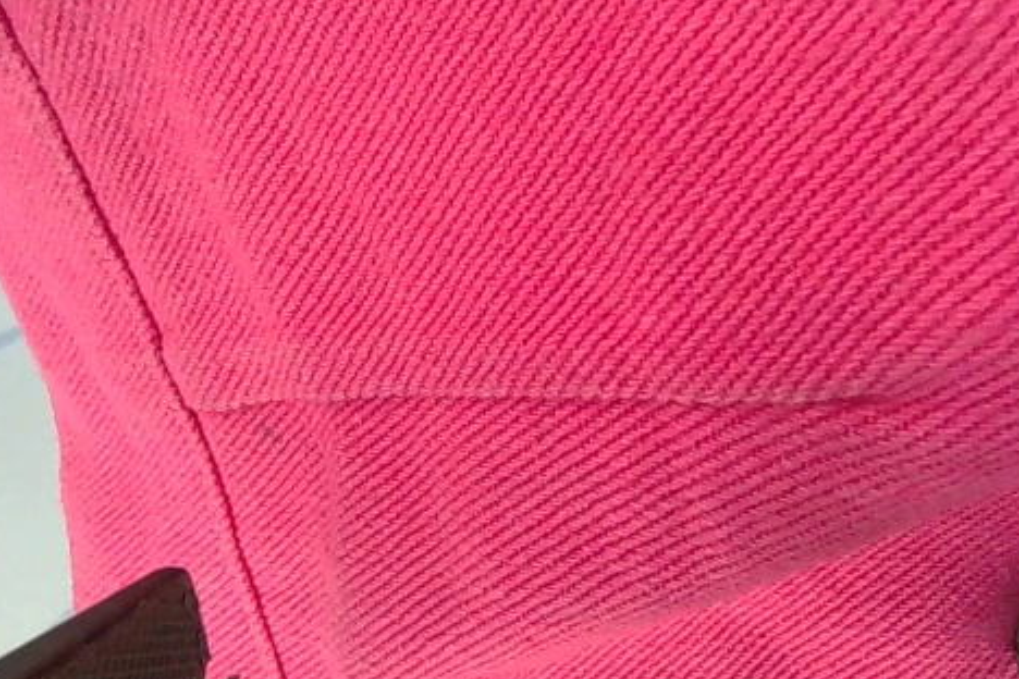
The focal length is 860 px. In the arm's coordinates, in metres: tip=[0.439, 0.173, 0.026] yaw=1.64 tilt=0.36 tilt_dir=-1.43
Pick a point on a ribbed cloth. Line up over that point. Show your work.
Ribbed cloth: at (606, 244)
Spot straight below the gripper: (610, 612)
Error right in the image ≈ -0.004 m
Error up in the image ≈ 0.039 m
Image right, in the arm's axes = (cos(yaw), sin(yaw)) = (cos(1.64), sin(1.64)) = (-0.069, 0.998)
Image up, in the arm's axes = (-sin(yaw), cos(yaw)) = (-0.998, -0.069)
Move = error right × image right + error up × image up = -0.004 × (-0.069, 0.998) + 0.039 × (-0.998, -0.069) = (-0.039, -0.007) m
Goal = tip + move = (0.439, 0.173) + (-0.039, -0.007) = (0.400, 0.166) m
Distance to move = √((-0.039)² + (-0.007)²) = 0.040 m
Already lined up (within 0.02 m)? 0.040 ≥ 0.02, so no
